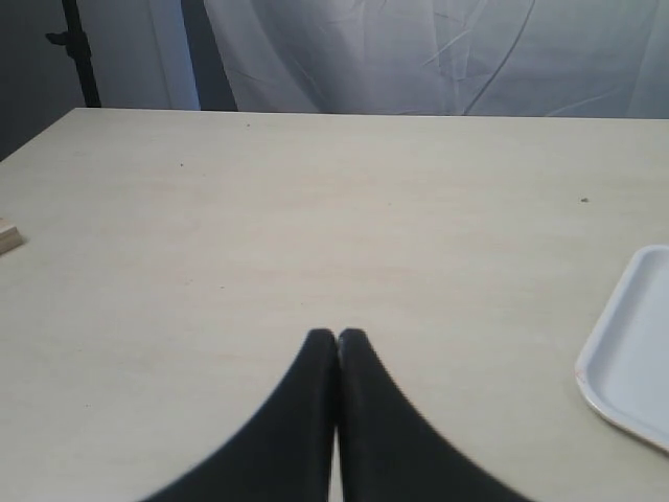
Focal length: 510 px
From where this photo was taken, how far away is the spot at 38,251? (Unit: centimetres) 42.9 cm
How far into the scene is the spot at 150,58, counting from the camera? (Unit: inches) 38.0 in
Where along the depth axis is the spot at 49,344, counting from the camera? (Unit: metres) 0.344 m
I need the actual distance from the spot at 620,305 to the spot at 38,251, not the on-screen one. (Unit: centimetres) 44.5 cm
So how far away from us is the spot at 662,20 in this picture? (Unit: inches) 27.2 in
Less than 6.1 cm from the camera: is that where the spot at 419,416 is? no
